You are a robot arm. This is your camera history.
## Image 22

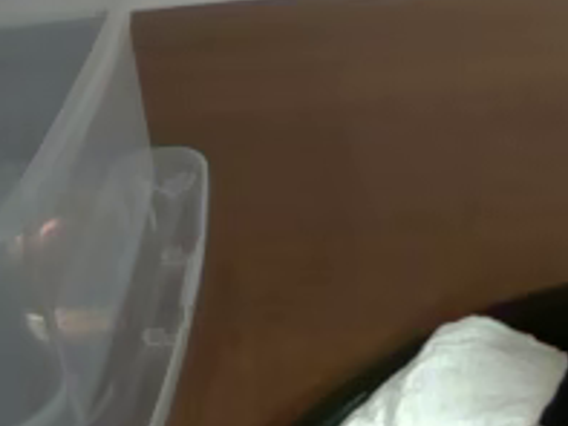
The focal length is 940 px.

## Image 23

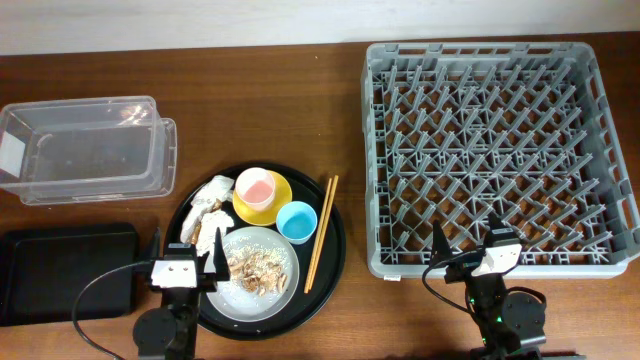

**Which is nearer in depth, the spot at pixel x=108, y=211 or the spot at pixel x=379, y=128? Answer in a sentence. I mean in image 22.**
The spot at pixel x=108, y=211 is closer to the camera.

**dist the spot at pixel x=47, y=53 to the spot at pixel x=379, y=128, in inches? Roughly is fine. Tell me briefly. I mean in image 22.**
About 6 in.

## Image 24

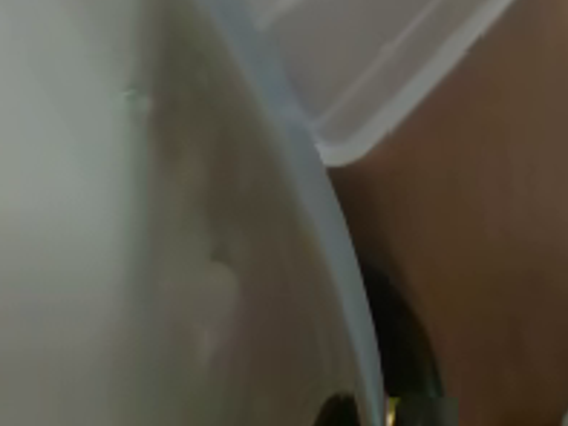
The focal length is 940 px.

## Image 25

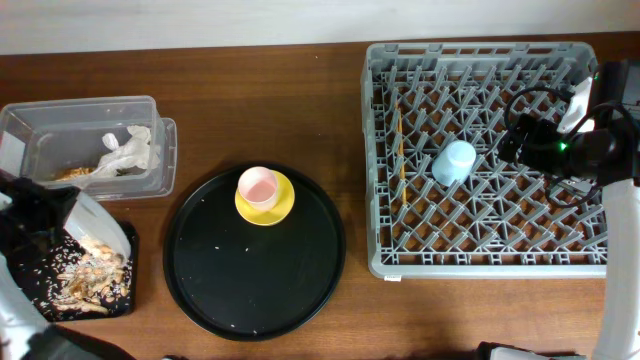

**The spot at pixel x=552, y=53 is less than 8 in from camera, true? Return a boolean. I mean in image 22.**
False

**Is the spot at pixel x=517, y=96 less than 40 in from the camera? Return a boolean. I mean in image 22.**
True

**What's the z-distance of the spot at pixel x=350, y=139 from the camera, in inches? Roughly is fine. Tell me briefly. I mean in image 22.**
Depth: 18 in.

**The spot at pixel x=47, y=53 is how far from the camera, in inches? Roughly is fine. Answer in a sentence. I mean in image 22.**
It's roughly 17 in from the lens.

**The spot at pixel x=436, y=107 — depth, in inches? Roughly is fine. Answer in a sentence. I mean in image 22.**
I'd estimate 19 in.

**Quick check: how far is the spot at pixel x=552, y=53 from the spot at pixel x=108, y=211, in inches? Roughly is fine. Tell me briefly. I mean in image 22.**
Best guess: 11 in.

